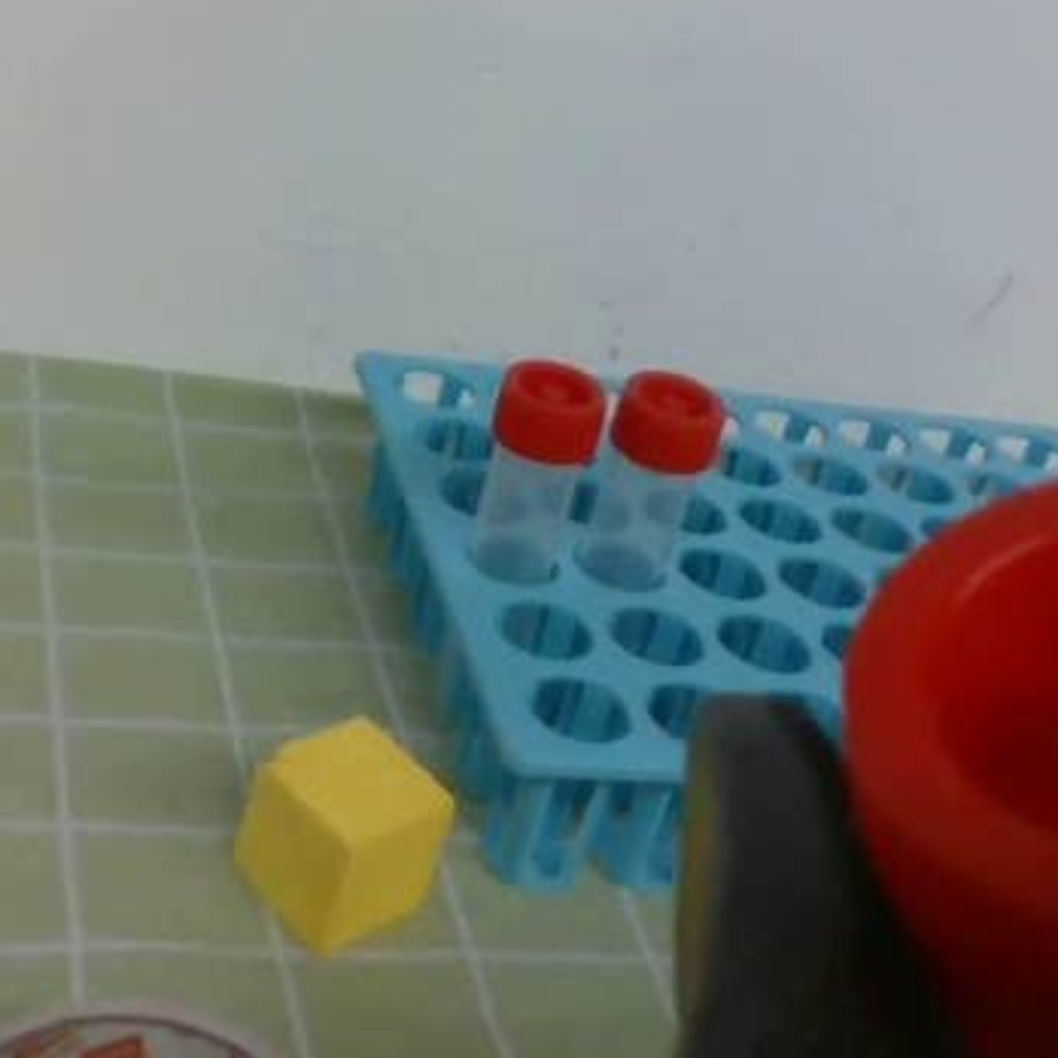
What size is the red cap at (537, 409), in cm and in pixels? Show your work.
Physical size: about 2.9 cm
Edge pixels: (496, 399), (599, 425)
Size in the image = sqrt((599 - 496)^2 + (425 - 399)^2) = 106 px
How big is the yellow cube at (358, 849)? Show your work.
Physical size: about 5.3 cm
Edge pixels: (271, 762), (416, 907)
Size in the image = sqrt((416 - 271)^2 + (907 - 762)^2) = 205 px
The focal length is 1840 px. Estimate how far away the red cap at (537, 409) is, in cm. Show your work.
Depth = focal length * physical size / size in the image = 1840 * 2.9 / 106 = 50.3 cm
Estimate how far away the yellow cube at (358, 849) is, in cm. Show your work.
Depth = focal length * physical size / size in the image = 1840 * 5.3 / 205 = 47.6 cm
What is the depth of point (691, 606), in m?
0.53
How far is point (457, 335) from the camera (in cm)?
71.1
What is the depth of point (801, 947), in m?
0.08
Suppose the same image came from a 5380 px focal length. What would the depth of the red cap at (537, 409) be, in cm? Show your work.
Depth = focal length * physical size / size in the image = 5380 * 2.9 / 106 = 147.2 cm
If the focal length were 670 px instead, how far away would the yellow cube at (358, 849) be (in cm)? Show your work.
Depth = focal length * physical size / size in the image = 670 * 5.3 / 205 = 17.3 cm
